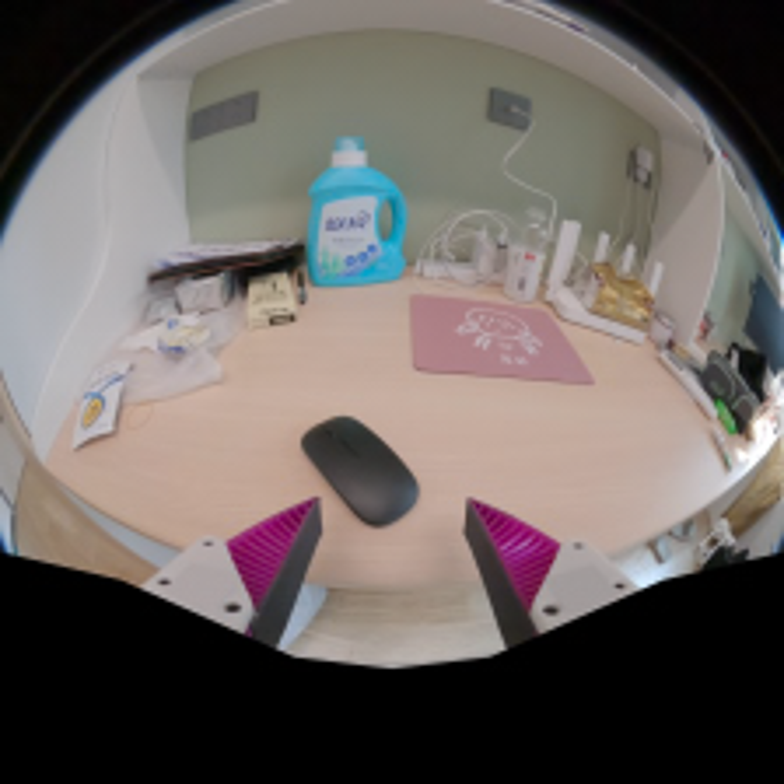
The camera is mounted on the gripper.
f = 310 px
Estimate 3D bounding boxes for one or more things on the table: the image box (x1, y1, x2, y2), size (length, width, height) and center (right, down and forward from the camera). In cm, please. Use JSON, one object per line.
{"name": "black computer mouse", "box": [301, 416, 420, 525], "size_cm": [10.1, 5.2, 2.3], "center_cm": [-2.6, 6.2, 23.9]}

